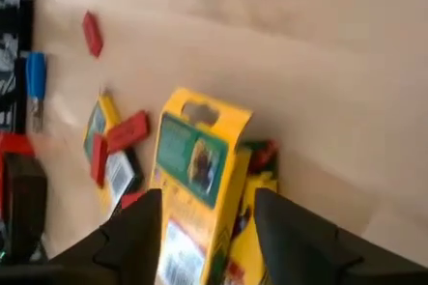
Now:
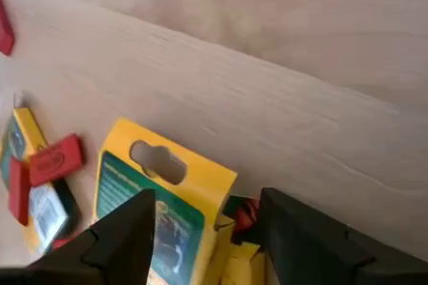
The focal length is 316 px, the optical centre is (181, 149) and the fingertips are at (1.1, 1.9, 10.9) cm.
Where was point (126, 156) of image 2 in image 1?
[179, 113]
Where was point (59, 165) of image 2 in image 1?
[130, 135]
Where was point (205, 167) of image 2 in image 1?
[232, 112]
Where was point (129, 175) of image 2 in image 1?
[180, 126]
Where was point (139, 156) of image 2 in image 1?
[186, 111]
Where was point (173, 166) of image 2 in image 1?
[211, 114]
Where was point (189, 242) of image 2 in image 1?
[218, 166]
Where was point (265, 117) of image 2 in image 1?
[279, 75]
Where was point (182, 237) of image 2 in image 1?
[213, 162]
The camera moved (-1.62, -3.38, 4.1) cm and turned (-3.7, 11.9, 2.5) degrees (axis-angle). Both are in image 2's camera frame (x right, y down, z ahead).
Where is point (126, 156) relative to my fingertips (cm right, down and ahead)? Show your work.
Same point in image 1: (179, 113)
Lens distortion: small
With the camera's turn undone = (179, 113) rotated by (3.7, -11.9, -2.5) degrees = (110, 93)
Disparity in y = 93 - 156 = -63 px
Pixels from centre = 93 - 149 = -56 px
Depth = (focal length × move down - pixels from centre × move ahead) / disparity = (316 × (-3.38) - (-56) × 4.1) / (-63) = (-1068.08 - (-229.6)) / (-63) = -838.48 / (-63) = 13.3 cm
Right of the camera = (x - centre x) × depth / focal length = (126 - 181) × 13.3 / 316 = -2.3 cm
Down from the camera = (y - centre y) × depth / focal length = (156 - 149) × 13.3 / 316 = 0.3 cm
From the fingertips = (right, down, depth) - fingertips = (-2.3, 0.3, 13.3) - (1.1, 1.9, 10.9) = (-3.4, -1.6, 2.4) cm
Would closing now pinch that exact spot? no
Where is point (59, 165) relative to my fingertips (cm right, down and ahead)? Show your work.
Same point in image 1: (130, 135)
Lens distortion: small
With the camera's turn undone = (130, 135) rotated by (3.7, -11.9, -2.5) degrees = (58, 117)
Disparity in y = 117 - 165 = -48 px
Pixels from centre = 117 - 149 = -32 px
Depth = (focal length × move down - pixels from centre × move ahead) / disparity = (316 × (-3.38) - (-32) × 4.1) / (-48) = (-1068.08 - (-131.2)) / (-48) = -936.88 / (-48) = 19.5 cm
Right of the camera = (x - centre x) × depth / focal length = (59 - 181) × 19.5 / 316 = -7.5 cm
Down from the camera = (y - centre y) × depth / focal length = (165 - 149) × 19.5 / 316 = 1.0 cm
From the fingertips = (right, down, depth) - fingertips = (-7.5, 1.0, 19.5) - (1.1, 1.9, 10.9) = (-8.6, -0.9, 8.6) cm
Would closing now pinch that exact spot? no
